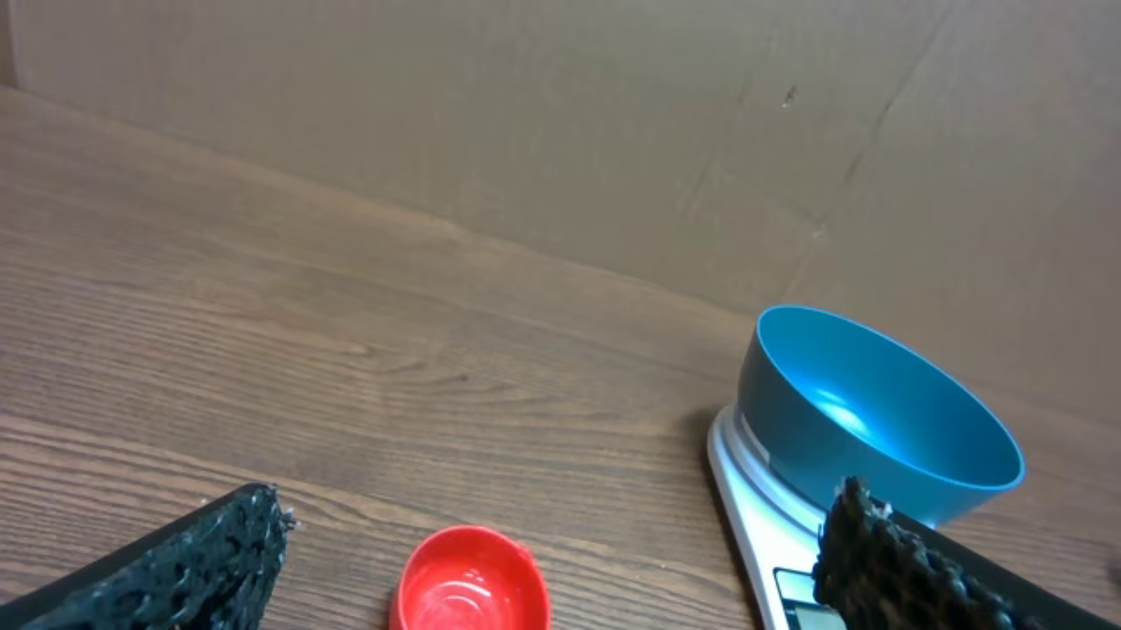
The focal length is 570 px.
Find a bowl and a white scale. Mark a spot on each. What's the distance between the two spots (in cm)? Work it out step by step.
Bowl: at (853, 408), depth ≈ 42.7 cm
White scale: at (776, 518), depth ≈ 33.6 cm
Difference in the image plane ≈ 10.5 cm
Depth difference = 42.7 − 33.6 = 9.1 cm
Total distance = √(difference in the image plane² + depth difference²) = √(10.5² + 9.1²) = 13.9 cm
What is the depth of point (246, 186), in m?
0.518
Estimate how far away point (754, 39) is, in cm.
52.4
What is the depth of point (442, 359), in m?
0.401
